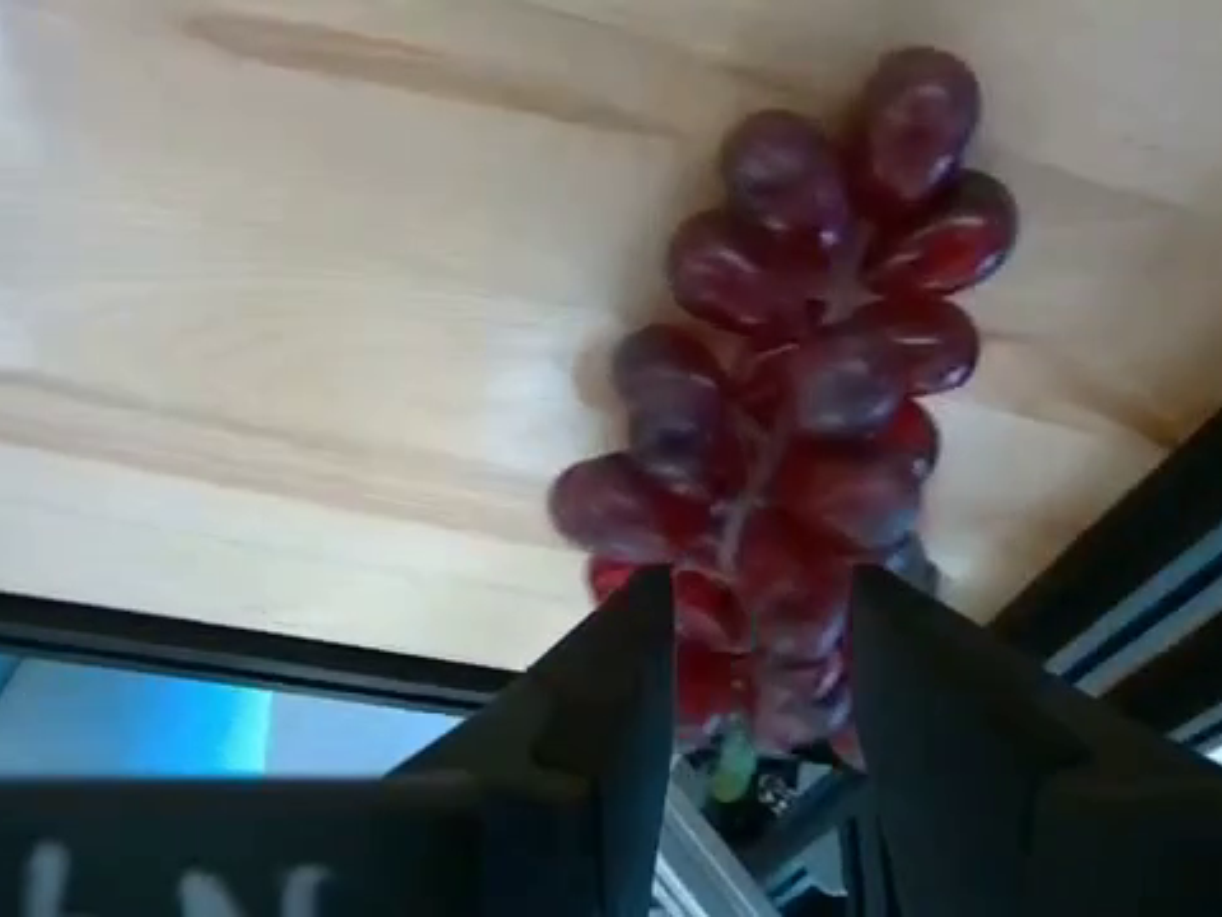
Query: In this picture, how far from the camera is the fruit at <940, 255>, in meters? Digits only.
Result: 0.119
